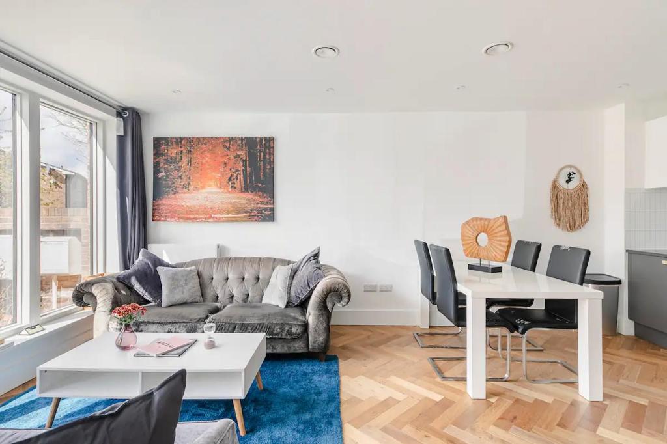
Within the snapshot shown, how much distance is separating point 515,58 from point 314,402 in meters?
2.79

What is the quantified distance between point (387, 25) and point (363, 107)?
1692 mm

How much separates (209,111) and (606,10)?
3.58 m

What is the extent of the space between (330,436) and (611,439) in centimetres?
149

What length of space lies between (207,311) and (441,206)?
2.68m

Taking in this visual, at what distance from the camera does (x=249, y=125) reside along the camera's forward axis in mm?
4242

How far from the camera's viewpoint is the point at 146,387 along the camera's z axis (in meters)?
2.08

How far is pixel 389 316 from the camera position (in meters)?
4.16

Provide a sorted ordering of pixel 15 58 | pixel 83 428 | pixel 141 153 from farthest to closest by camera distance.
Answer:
pixel 141 153 > pixel 15 58 > pixel 83 428

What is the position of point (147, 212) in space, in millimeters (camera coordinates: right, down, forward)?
(-2093, -106, 4207)

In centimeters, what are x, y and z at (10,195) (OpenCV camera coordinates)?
(-256, -21, 296)

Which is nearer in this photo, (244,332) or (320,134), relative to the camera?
(244,332)

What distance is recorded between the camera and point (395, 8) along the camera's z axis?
6.89ft

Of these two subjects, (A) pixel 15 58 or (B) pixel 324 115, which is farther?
(B) pixel 324 115

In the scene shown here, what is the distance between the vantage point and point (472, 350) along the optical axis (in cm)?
245

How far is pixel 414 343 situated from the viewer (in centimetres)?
355

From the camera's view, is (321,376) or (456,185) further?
(456,185)

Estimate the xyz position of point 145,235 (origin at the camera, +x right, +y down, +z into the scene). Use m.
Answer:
(-2.08, 0.16, 4.14)

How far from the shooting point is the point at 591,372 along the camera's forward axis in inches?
94.4

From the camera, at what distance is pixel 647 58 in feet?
9.09

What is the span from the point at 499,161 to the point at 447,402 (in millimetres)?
2797

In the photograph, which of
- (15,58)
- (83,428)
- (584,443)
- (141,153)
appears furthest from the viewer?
(141,153)

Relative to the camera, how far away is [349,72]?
9.96 ft
